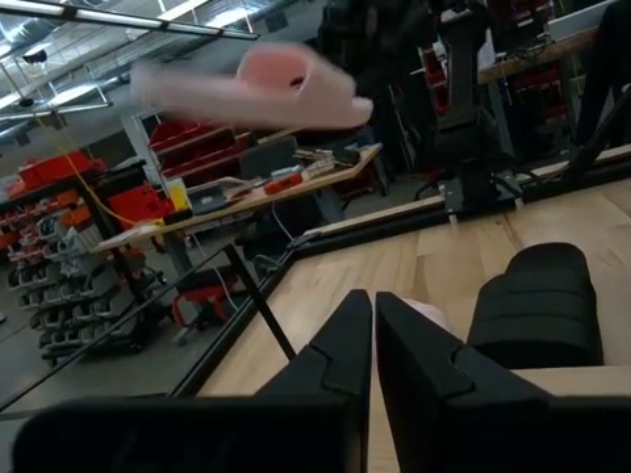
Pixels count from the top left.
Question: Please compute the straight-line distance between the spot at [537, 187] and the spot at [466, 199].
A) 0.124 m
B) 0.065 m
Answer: A

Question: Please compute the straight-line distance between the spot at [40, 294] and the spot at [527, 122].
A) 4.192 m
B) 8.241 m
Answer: A

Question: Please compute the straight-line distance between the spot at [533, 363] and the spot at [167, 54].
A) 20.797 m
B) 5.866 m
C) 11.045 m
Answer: B

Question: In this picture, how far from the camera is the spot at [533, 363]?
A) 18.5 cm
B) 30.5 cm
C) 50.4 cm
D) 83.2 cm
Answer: B

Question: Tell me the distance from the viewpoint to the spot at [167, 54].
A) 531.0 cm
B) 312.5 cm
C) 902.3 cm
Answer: A

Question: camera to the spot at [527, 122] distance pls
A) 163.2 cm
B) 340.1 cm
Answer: B

